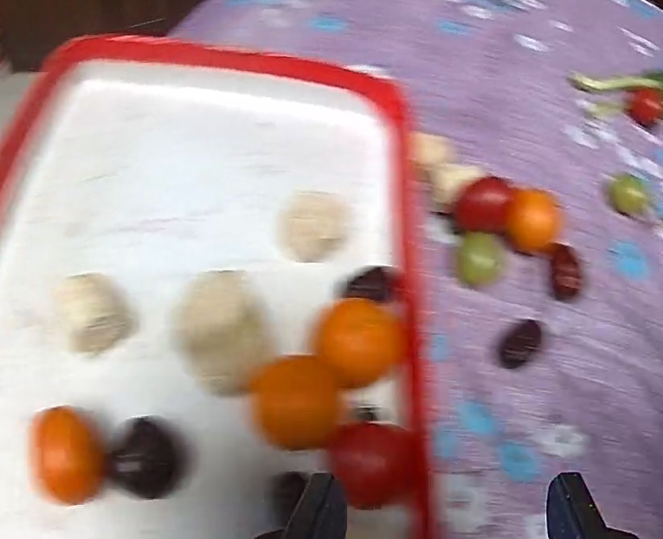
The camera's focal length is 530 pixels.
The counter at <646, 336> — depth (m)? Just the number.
0.258
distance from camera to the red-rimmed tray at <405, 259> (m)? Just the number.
0.243
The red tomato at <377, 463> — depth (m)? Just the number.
0.179
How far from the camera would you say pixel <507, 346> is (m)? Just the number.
0.239
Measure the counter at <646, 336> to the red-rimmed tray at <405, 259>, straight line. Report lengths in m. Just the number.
0.146
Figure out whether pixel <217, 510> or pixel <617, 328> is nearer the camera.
pixel <217, 510>
